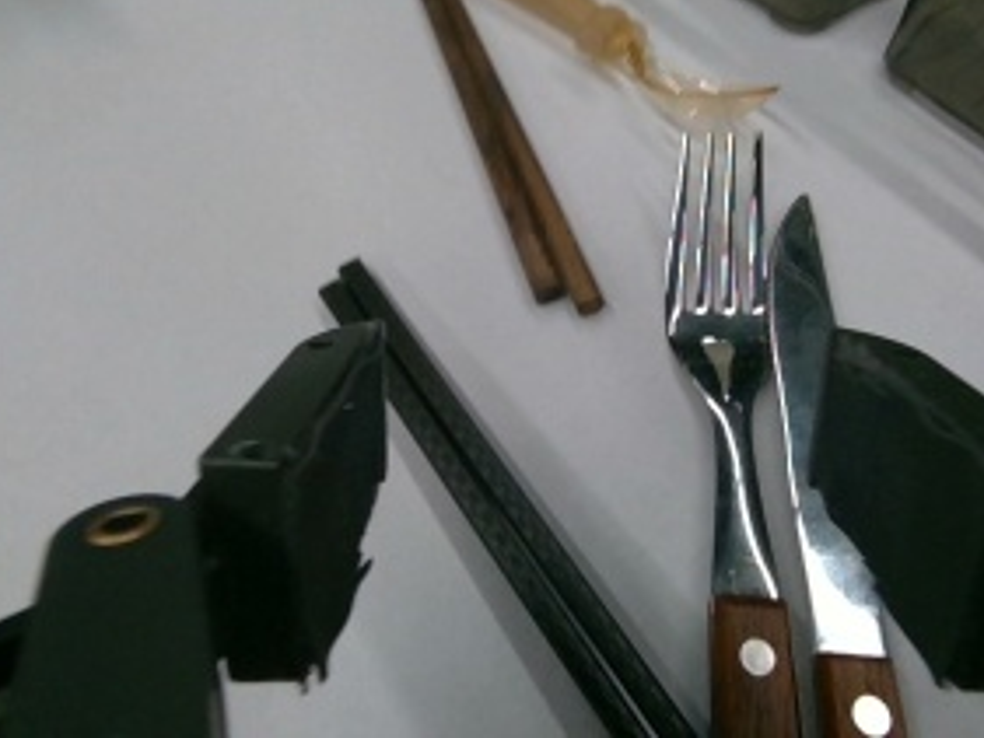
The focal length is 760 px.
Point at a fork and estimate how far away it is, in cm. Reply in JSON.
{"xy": [719, 327], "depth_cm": 16.9}
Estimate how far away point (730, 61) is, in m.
0.22
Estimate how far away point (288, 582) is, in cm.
6.9
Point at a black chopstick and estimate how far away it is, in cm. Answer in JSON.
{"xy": [593, 648], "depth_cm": 13.5}
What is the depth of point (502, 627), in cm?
13.9
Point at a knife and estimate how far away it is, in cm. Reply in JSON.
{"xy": [856, 694], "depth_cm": 12.3}
